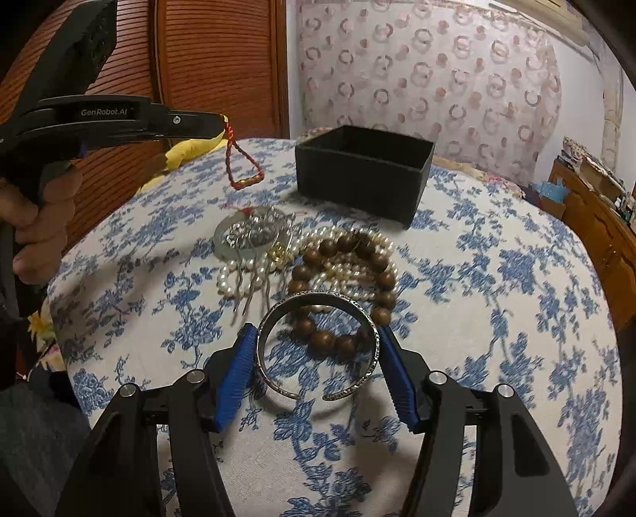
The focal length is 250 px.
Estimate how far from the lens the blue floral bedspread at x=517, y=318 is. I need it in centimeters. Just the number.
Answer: 14.0
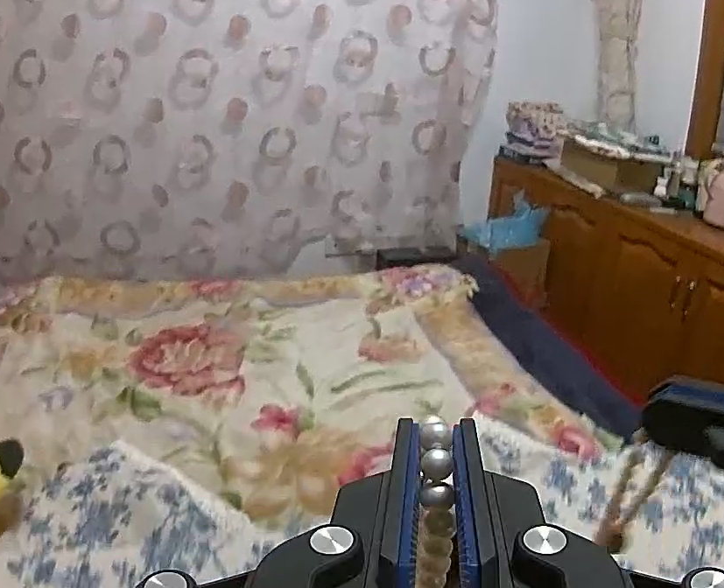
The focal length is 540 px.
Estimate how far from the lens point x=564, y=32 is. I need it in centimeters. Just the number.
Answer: 211.5
